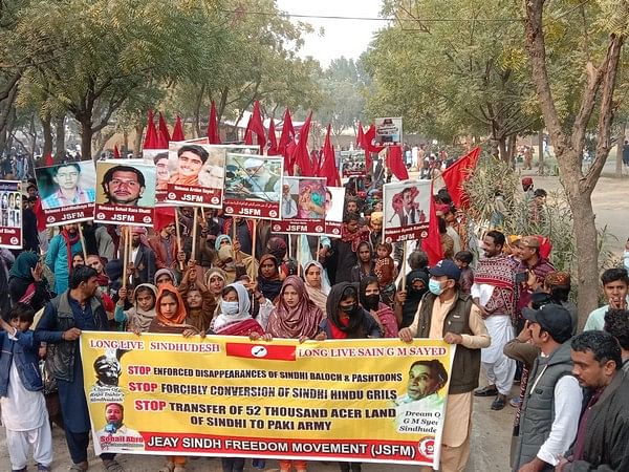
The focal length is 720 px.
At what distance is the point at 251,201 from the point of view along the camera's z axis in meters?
6.77

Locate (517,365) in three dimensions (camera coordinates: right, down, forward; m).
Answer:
(2.06, 1.31, 7.26)

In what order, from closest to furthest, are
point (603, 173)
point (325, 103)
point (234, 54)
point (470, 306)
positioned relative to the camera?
point (470, 306) < point (234, 54) < point (603, 173) < point (325, 103)

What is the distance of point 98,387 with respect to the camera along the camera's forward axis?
5.20 m

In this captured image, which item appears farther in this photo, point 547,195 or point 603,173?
point 603,173

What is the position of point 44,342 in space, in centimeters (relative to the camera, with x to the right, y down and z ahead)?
(-191, 75, 507)

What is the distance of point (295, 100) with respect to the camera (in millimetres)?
39469

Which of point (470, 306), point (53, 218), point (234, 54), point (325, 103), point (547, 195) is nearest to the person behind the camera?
point (470, 306)

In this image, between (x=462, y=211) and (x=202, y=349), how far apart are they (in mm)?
7070

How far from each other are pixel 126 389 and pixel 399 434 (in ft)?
6.54

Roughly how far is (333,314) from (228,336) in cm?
77

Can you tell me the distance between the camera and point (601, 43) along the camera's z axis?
13.7 meters

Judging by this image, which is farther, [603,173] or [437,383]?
[603,173]

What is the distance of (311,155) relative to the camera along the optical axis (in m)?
13.4

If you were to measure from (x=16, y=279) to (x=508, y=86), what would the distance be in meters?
13.5

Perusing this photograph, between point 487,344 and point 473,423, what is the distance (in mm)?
1835

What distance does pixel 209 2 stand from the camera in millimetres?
9062

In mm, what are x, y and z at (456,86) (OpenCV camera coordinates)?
(3417, -3593, 17219)

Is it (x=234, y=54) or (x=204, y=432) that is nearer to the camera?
(x=204, y=432)

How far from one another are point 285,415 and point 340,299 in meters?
0.93

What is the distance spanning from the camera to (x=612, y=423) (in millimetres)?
2877

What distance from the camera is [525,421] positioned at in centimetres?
384

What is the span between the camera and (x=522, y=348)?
450 cm
